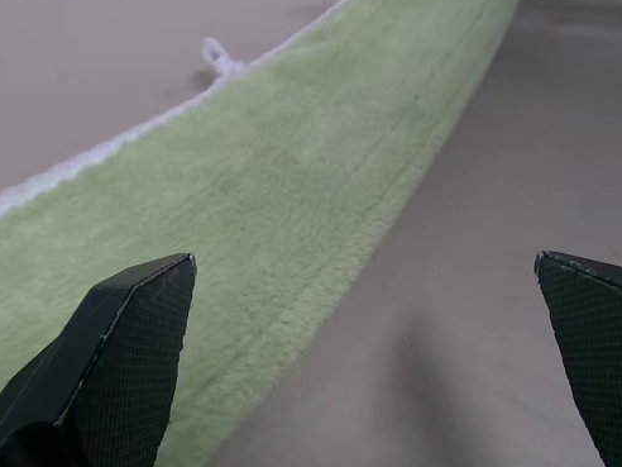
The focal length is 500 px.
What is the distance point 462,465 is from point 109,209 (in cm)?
13.5

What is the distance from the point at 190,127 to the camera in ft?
0.686

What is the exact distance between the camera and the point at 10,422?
57mm

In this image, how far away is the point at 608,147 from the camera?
0.710ft

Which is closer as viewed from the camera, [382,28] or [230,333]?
[230,333]

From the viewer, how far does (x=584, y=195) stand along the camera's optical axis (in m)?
0.192

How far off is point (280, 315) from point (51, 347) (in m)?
0.081

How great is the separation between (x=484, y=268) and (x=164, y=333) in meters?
0.112

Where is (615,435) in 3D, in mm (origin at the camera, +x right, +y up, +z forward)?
(47, -32, 76)

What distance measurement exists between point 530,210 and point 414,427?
0.328 feet

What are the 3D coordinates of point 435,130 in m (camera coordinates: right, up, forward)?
(0.054, 0.045, 0.217)

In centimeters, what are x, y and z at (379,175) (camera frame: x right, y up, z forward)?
(2.6, 2.2, 19.1)

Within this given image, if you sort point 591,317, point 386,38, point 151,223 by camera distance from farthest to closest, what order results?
1. point 386,38
2. point 151,223
3. point 591,317

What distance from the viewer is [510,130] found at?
8.81 inches

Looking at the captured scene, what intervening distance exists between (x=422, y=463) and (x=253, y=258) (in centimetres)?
7.4

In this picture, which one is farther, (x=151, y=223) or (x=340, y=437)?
(x=151, y=223)

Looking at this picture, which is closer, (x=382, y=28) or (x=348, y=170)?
(x=348, y=170)

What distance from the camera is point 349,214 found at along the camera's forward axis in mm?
174

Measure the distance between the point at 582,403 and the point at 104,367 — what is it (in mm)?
79

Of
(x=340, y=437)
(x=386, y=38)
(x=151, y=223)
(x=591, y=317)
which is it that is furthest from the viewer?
(x=386, y=38)

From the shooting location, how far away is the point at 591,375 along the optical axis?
0.084 meters

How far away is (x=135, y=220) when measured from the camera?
0.168 meters

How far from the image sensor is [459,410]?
0.423 feet
